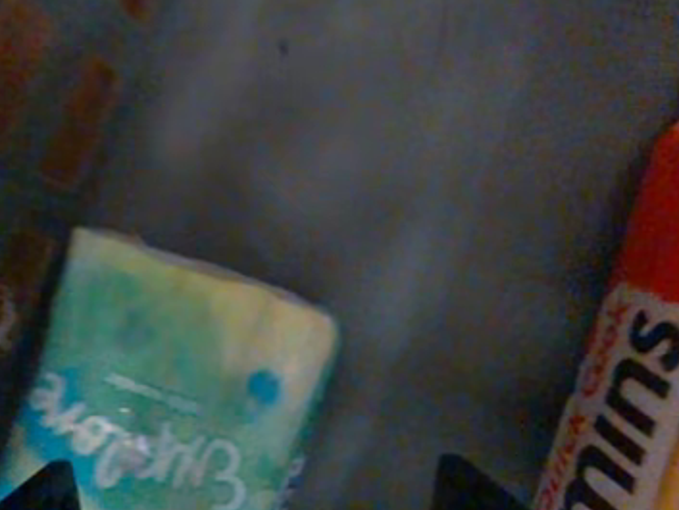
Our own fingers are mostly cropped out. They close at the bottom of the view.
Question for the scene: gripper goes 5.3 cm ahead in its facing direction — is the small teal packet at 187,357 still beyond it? no
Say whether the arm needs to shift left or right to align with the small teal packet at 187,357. left
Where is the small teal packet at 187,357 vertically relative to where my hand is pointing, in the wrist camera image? up 0.6 cm
